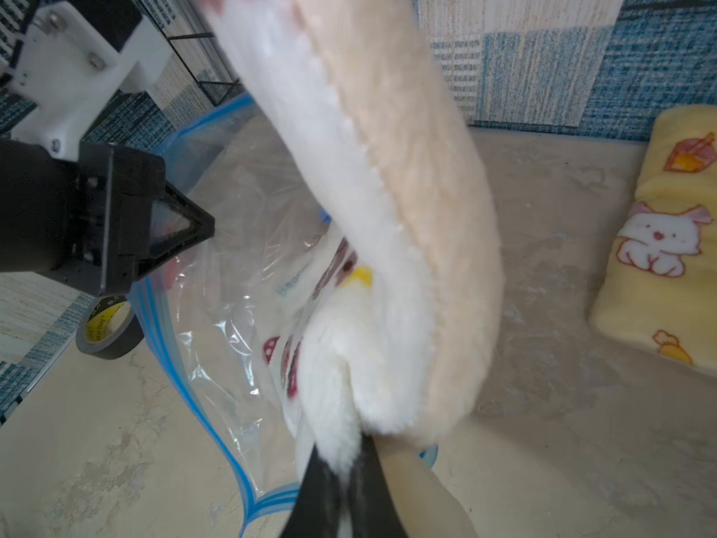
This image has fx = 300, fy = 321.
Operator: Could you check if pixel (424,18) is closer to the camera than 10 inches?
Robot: nope
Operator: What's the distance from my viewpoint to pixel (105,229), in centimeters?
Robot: 13.3 centimeters
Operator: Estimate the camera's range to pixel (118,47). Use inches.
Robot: 5.9 inches
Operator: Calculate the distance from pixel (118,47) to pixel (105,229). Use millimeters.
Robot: 93 millimeters
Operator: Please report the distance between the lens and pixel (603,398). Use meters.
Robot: 0.262 meters
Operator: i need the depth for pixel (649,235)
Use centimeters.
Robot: 27.8 centimeters
